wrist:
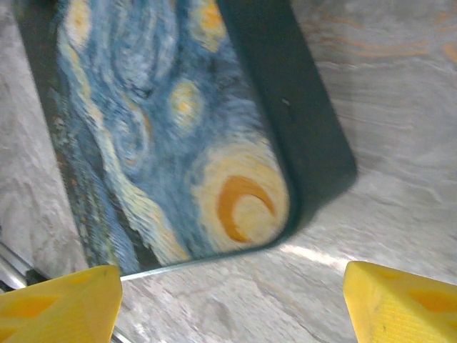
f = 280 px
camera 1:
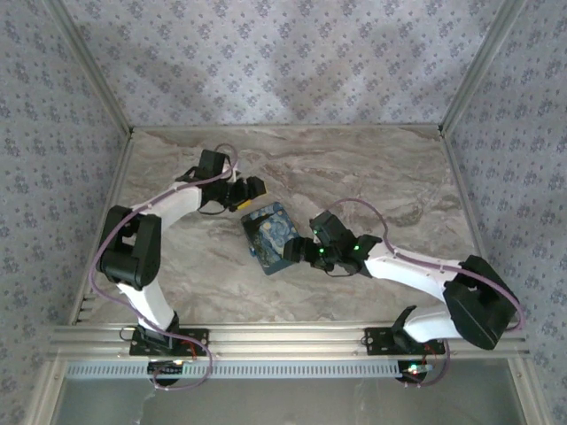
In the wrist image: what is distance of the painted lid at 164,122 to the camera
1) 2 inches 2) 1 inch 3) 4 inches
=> 3) 4 inches
